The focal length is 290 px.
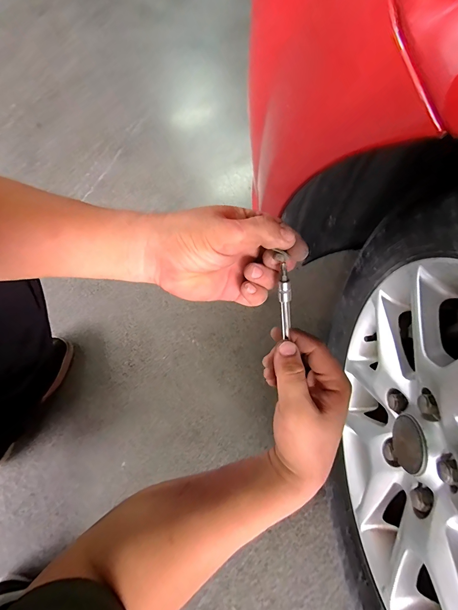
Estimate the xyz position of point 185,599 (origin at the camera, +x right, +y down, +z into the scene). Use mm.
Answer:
(-41, 276, 274)

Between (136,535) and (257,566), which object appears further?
(257,566)

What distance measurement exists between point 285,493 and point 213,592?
403 mm

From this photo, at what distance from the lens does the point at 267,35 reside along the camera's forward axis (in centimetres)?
38.7

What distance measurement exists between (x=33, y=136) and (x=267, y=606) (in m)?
1.35

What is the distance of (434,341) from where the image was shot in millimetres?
307

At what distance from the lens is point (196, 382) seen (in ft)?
2.12

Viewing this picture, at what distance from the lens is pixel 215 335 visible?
688mm

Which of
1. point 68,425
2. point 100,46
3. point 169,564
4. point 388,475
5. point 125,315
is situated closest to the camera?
point 169,564

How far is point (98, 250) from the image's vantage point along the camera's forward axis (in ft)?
0.81

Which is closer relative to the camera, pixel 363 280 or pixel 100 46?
pixel 363 280

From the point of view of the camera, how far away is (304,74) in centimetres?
41.8

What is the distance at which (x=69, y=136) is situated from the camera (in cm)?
94.5

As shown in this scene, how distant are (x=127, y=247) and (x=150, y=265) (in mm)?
24

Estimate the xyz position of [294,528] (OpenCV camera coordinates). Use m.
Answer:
(0.119, 0.406, 0.531)

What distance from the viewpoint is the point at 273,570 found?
0.51 m

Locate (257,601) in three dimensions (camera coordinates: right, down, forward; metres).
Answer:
(0.048, 0.501, 0.493)

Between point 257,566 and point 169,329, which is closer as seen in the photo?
point 257,566

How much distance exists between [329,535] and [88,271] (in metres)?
0.60

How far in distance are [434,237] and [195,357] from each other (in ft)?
1.65

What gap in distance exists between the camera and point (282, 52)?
40.0 centimetres

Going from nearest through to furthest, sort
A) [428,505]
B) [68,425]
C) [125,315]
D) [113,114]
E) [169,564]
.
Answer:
[169,564] < [428,505] < [68,425] < [125,315] < [113,114]

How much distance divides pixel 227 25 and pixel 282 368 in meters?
1.46
